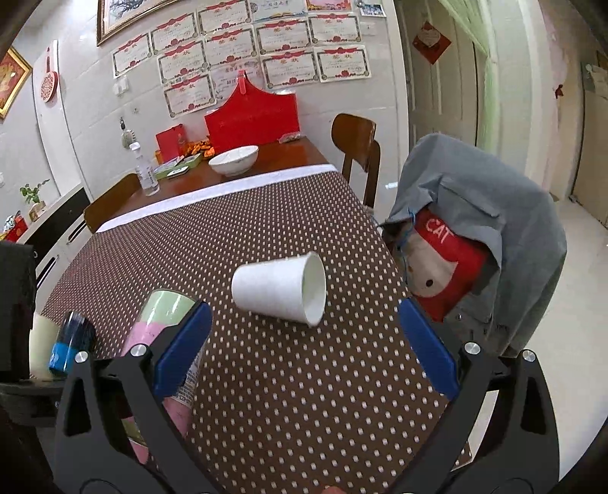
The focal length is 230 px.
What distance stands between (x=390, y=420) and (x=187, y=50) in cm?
145.9

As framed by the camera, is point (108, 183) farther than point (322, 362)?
Yes

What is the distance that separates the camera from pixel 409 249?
20.86 inches

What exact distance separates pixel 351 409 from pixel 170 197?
736mm

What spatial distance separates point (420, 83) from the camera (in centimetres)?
163.4

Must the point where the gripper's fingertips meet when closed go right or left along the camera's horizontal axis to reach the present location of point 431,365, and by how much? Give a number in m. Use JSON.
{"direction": "right", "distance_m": 0.050}

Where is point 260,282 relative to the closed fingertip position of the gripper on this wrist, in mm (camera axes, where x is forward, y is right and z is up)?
(98, -46, -10)

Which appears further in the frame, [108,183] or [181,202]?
[108,183]

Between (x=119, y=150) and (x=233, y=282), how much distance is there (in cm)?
143.2

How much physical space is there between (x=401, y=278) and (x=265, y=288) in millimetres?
163

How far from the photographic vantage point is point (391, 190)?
147.5 cm

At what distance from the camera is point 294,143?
0.90 meters

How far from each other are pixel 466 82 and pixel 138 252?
87.31 inches

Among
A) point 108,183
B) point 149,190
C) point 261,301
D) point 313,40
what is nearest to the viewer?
point 261,301

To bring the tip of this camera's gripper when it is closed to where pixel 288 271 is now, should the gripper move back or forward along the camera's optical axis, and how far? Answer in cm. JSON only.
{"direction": "forward", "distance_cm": 8.6}

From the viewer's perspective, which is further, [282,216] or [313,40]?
[313,40]

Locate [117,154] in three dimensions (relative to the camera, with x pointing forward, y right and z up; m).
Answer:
(1.037, -1.150, 0.493)

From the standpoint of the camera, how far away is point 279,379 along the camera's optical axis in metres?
0.19

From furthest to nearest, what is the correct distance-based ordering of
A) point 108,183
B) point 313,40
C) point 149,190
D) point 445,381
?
point 108,183
point 313,40
point 149,190
point 445,381

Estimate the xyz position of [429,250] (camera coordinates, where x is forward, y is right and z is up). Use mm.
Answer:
(475, 280, -34)

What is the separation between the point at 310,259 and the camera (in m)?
0.23

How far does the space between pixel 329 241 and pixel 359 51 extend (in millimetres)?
1170

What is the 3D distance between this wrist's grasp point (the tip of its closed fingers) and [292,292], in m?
0.08

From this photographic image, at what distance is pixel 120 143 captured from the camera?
1002mm

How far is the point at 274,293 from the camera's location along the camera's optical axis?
0.708 feet

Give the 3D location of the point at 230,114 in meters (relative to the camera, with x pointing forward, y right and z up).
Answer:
(0.895, -0.328, 0.528)

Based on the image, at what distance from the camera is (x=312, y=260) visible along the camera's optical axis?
23.7cm
